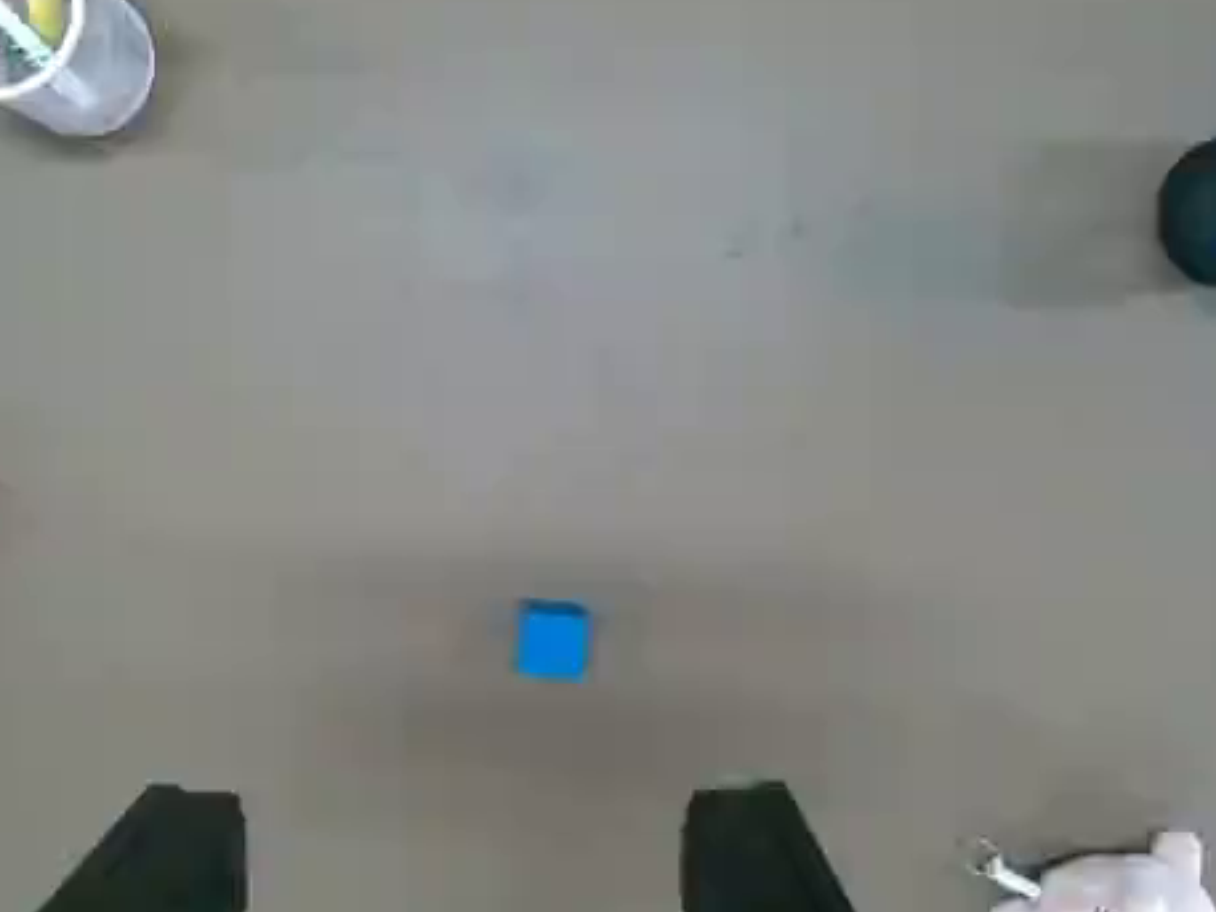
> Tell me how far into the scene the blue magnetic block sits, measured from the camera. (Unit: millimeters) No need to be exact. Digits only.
563
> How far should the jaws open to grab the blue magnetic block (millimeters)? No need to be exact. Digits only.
38
